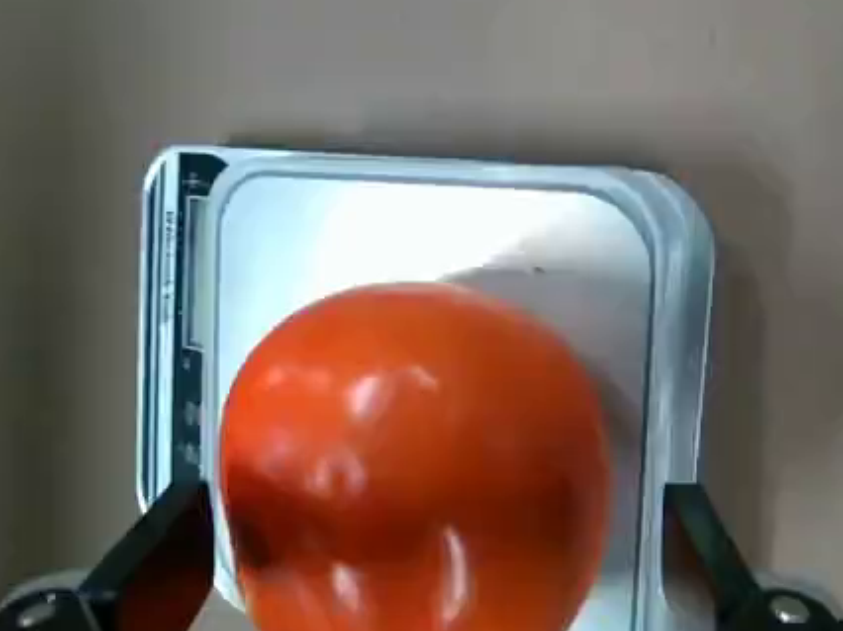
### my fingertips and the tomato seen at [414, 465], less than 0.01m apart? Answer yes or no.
no

